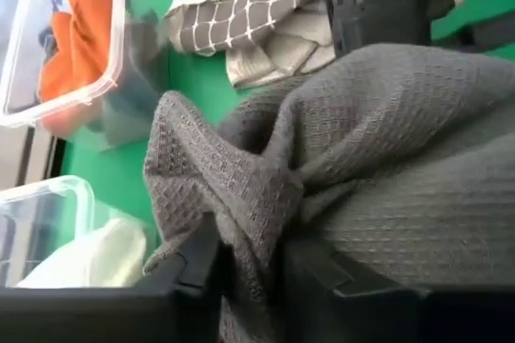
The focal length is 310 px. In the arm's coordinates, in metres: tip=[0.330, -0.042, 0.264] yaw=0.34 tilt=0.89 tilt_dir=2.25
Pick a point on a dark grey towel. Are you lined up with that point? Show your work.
Dark grey towel: at (235, 224)
Where the gripper would land if it went straight down: (242, 228)
Gap right in the image ≈ 0.005 m, ignoring height (the point only appears left of the landing spot because of the viewpoint)
Gap up in the image ≈ -0.007 m
Image right, in the arm's axes = (cos(yaw), sin(yaw)) = (cos(0.34), sin(0.34)) = (0.943, 0.333)
Image up, in the arm's axes = (-sin(yaw), cos(yaw)) = (-0.333, 0.943)
Move = gap right · image right + gap up · image up = 0.005 · (0.943, 0.333) + (-0.007) · (-0.333, 0.943) = (0.007, -0.005) m
Target = tip + move = (0.330, -0.042) + (0.007, -0.005) = (0.337, -0.047) m
Distance to move = √(0.007² + (-0.005)²) = 0.009 m
Lined up (within 0.02 m)? 0.009 < 0.02, so yes
